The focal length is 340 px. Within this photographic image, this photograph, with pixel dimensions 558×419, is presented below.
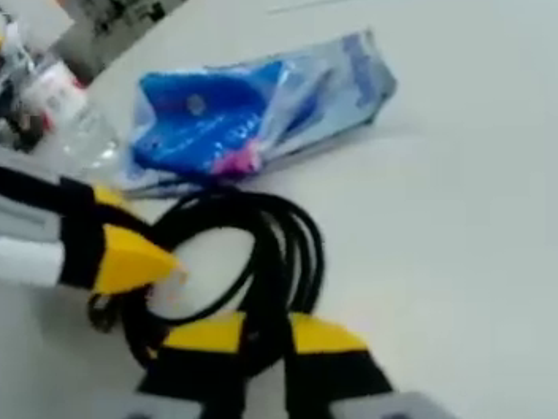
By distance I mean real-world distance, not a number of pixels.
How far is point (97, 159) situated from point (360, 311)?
30.3cm

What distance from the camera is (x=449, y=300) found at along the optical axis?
0.112 m

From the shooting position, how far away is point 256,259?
0.154m

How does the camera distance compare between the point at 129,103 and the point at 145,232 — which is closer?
the point at 145,232

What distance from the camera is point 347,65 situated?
0.661 feet

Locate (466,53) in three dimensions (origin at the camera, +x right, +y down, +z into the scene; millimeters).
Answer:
(133, -104, 185)

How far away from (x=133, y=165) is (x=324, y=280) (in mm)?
180

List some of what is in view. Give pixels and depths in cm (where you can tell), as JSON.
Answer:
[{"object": "blue plastic packet", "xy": [246, 111], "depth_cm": 20.0}, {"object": "black cable coil", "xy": [262, 246]}, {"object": "bottle", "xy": [46, 96], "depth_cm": 23.7}]

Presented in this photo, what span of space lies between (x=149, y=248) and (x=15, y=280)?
66 mm

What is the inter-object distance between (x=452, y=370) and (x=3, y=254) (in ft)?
0.550

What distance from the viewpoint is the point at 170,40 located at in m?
0.521

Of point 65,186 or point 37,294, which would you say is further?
point 37,294

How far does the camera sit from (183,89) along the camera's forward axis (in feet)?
0.716

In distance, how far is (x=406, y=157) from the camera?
6.29 inches

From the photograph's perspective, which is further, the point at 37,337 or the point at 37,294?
the point at 37,294

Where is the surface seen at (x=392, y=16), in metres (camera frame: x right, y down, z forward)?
(0.108, -0.173, 0.255)

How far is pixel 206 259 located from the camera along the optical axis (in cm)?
17.4

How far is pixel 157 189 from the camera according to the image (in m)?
0.221
